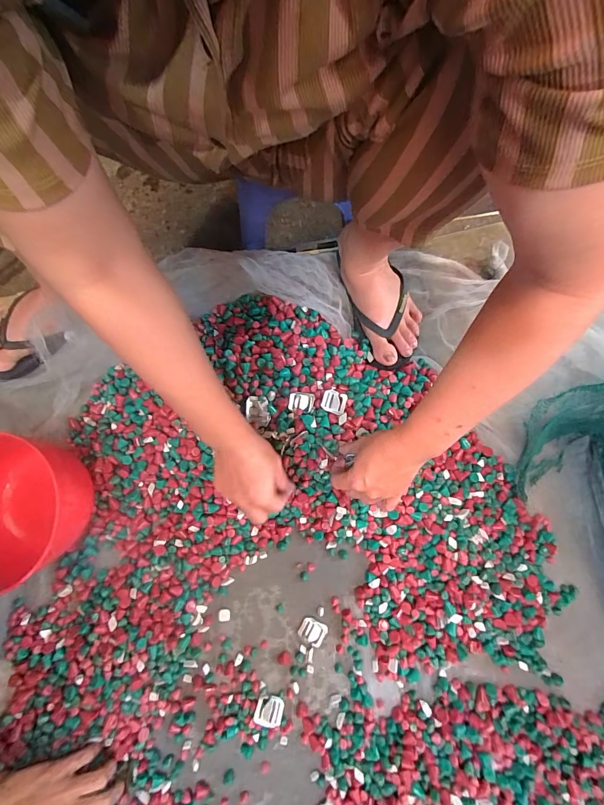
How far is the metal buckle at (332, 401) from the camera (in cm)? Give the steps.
Edge pixels: (322, 398), (345, 405)
Physical span ≈ 3.5 cm
Span in pixels = √((345 − 322)² + (405 − 398)²) = 24 px
Focal length ≈ 340 px
Distance = focal length × physical span ÷ span in pixels = 340 × 3.5 ÷ 24 = 49.6 cm
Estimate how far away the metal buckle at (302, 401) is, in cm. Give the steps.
Edge pixels: (288, 402), (314, 402)
Physical span ≈ 3.6 cm
Span in pixels = 314 − 288 = 26 px
Distance = focal length × physical span ÷ span in pixels = 340 × 3.6 ÷ 26 = 47.1 cm
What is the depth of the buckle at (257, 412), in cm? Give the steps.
Edge pixels: (257, 396), (257, 428)
Physical span ≈ 4.4 cm
Span in pixels = 428 − 396 = 32 px
Distance = focal length × physical span ÷ span in pixels = 340 × 4.4 ÷ 32 = 46.8 cm
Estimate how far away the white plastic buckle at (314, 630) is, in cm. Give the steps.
Edge pixels: (300, 626), (324, 638)
Physical span ≈ 3.7 cm
Span in pixels = √((324 − 300)² + (638 − 626)²) = 27 px
Distance = focal length × physical span ÷ span in pixels = 340 × 3.7 ÷ 27 = 46.6 cm
